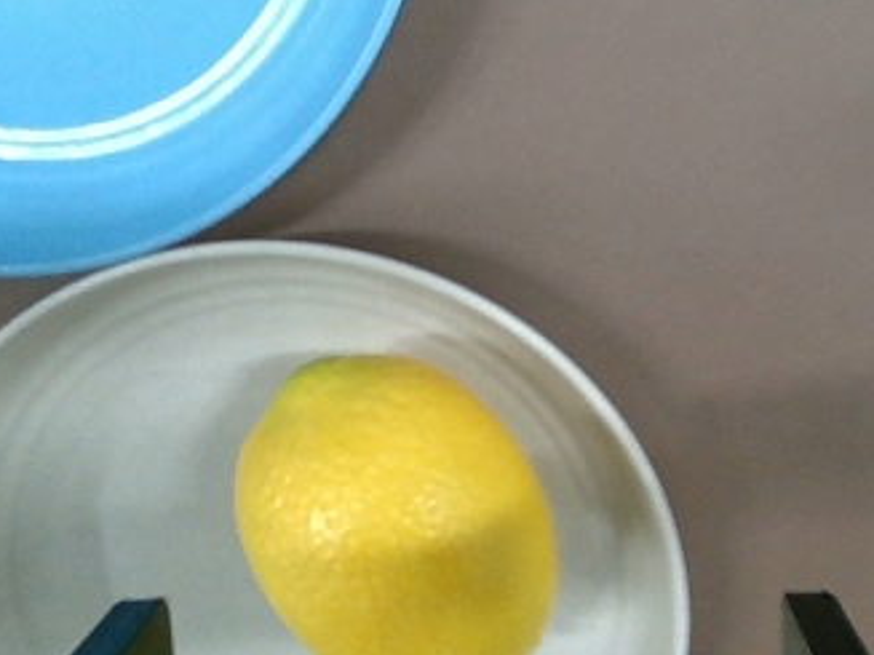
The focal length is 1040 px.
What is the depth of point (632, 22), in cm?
24.3
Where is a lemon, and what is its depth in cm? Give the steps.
Pixel: (391, 503)
Edges: (294, 633), (503, 423)
Apparent span = √((503 − 294)² + (633 − 423)²) = 296 px
Physical span ≈ 6.2 cm
Depth = focal length × physical span / apparent span = 1040 × 6.2 / 296 = 21.8 cm
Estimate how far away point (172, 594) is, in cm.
26.7
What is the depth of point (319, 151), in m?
0.250
